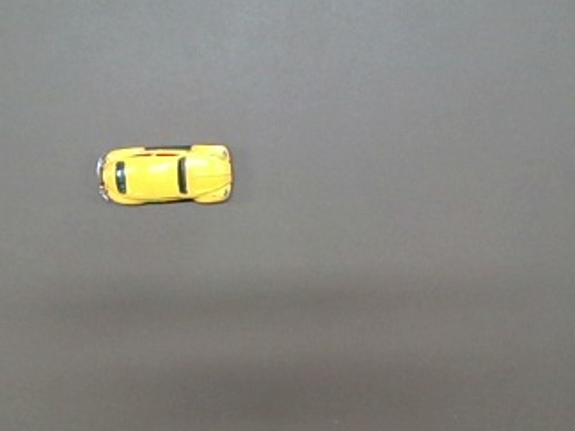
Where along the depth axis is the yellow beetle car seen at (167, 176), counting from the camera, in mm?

550 mm

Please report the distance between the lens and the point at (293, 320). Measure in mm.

602 mm

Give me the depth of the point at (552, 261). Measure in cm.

60.3 cm

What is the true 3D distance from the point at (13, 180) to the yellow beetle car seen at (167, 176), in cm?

14.0 cm

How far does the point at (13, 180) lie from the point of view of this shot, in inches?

22.7 in

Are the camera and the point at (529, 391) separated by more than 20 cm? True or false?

True

